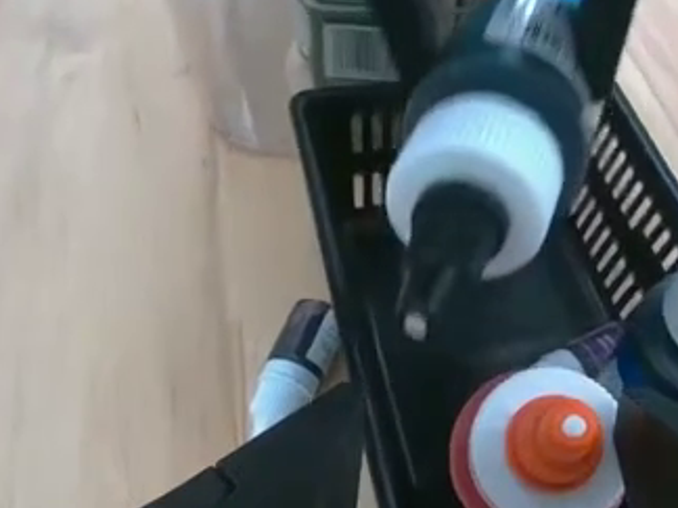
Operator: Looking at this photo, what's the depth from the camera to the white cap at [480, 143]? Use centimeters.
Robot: 10.7 cm
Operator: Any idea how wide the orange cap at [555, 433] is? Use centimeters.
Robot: 1.5 cm
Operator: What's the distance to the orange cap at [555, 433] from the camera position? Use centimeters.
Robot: 10.9 cm
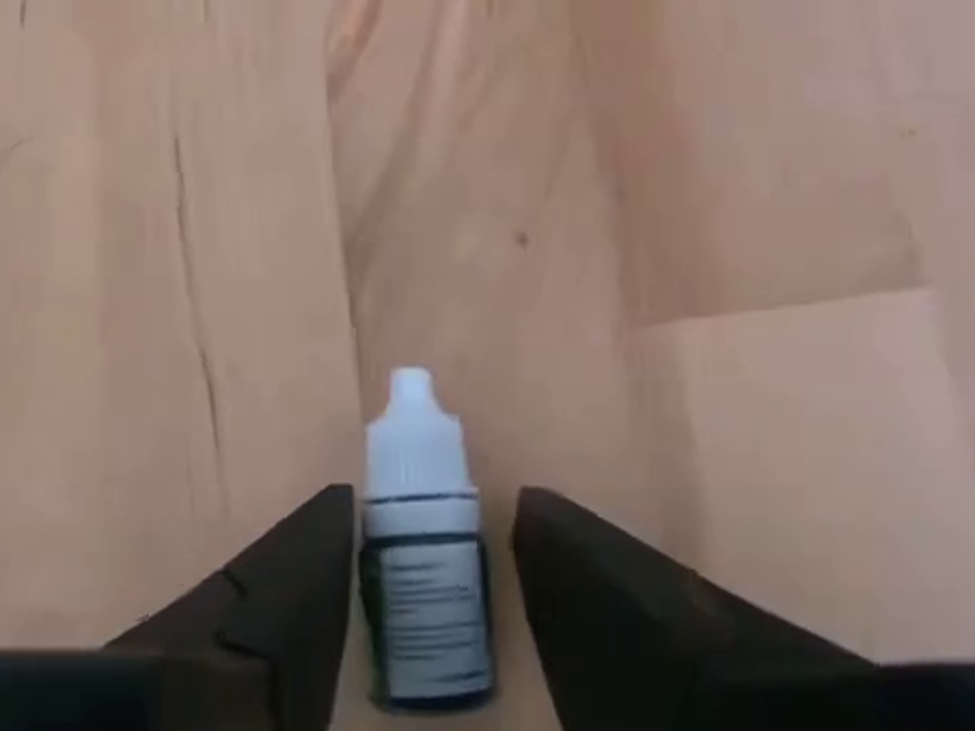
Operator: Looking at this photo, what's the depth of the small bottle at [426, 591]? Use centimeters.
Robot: 10.3 cm
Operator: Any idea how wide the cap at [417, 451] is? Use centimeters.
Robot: 1.5 cm
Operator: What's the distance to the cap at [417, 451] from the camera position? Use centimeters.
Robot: 10.9 cm
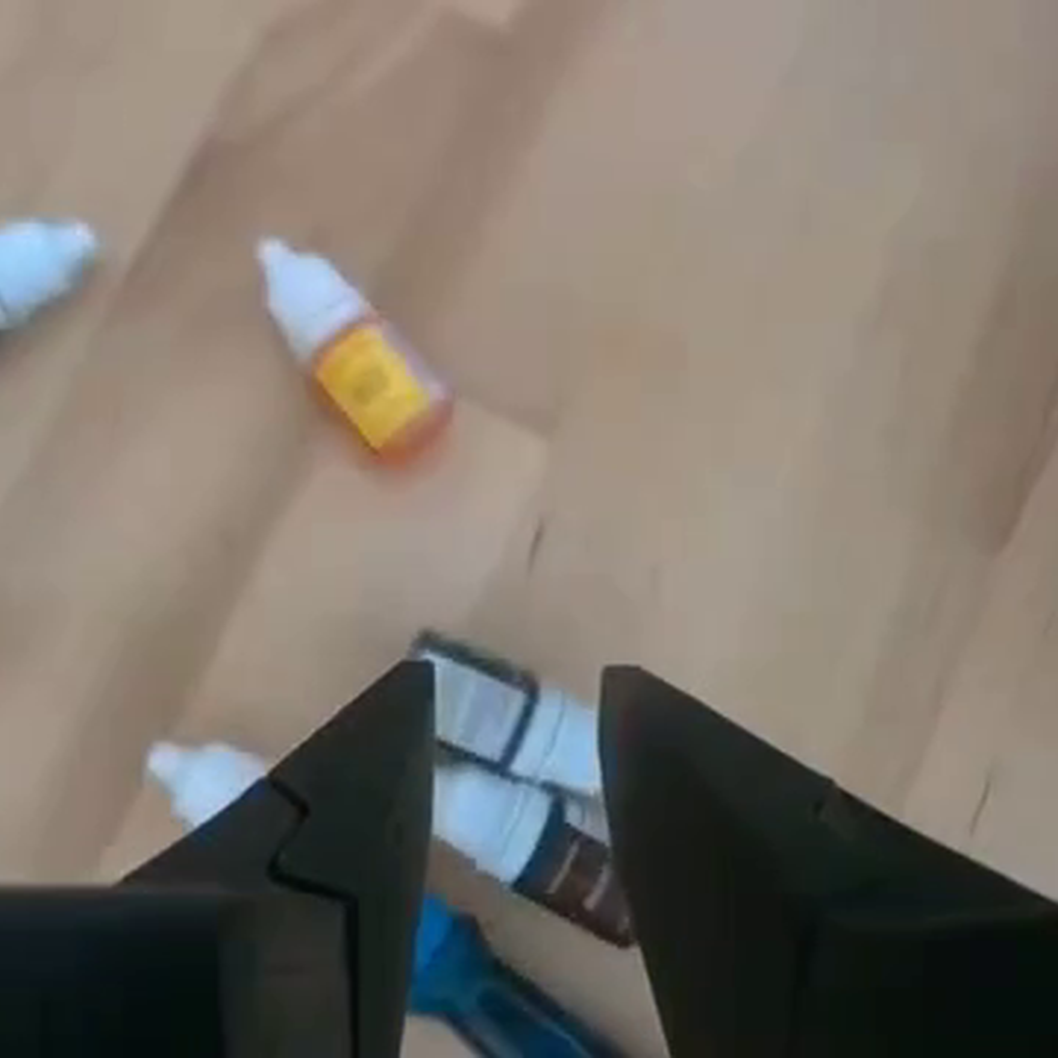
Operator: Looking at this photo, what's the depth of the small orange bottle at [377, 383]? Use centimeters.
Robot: 17.3 cm
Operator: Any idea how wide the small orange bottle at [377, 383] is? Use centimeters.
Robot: 1.6 cm
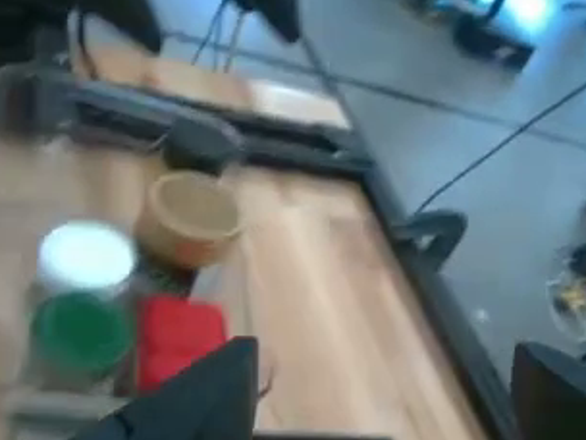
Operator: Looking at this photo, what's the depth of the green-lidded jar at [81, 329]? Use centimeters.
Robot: 28.2 cm
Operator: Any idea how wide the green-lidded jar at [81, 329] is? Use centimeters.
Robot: 4.4 cm
